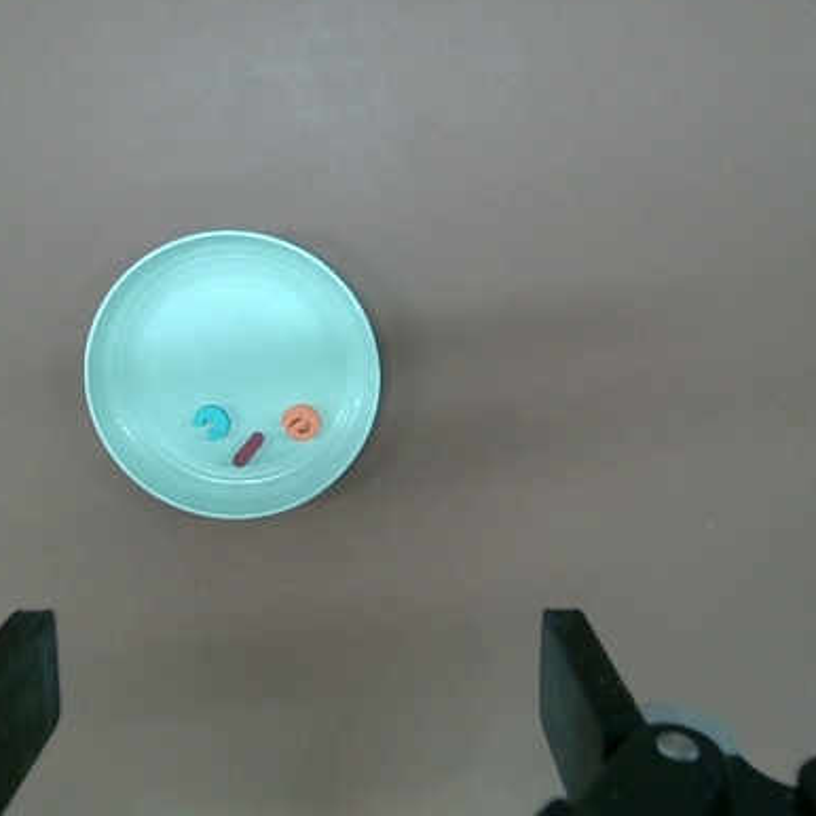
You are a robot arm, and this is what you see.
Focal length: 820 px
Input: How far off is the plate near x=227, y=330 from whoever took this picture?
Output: It's roughly 56.4 cm from the lens.
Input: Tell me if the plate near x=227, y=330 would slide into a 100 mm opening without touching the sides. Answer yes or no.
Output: No.
